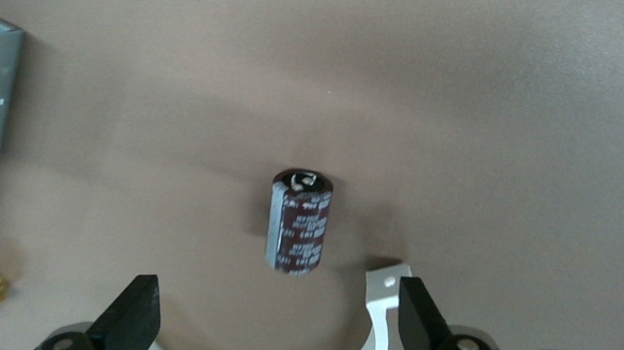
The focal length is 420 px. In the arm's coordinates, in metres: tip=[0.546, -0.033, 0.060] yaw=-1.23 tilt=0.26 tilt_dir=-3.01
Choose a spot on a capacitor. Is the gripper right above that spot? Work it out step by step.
Capacitor: pixel (302, 192)
Going straight down, the gripper lands at: (288, 241)
Gap right in the image: about 0.007 m
Gap up in the image: about 0.025 m
Image right, in the arm's axes = (cos(yaw), sin(yaw)) = (cos(-1.23), sin(-1.23)) = (0.334, -0.942)
Image up, in the arm's axes = (-sin(yaw), cos(yaw)) = (0.942, 0.334)
Move = gap right * image right + gap up * image up = 0.007 * (0.334, -0.942) + 0.025 * (0.942, 0.334) = (0.026, 0.002) m
New position = tip + move = (0.546, -0.033) + (0.026, 0.002) = (0.572, -0.031) m
Length of the move = sqrt(0.026^2 + 0.002^2) = 0.026 m
Lined up (within 0.02 m)? 0.026 >= 0.02, so no
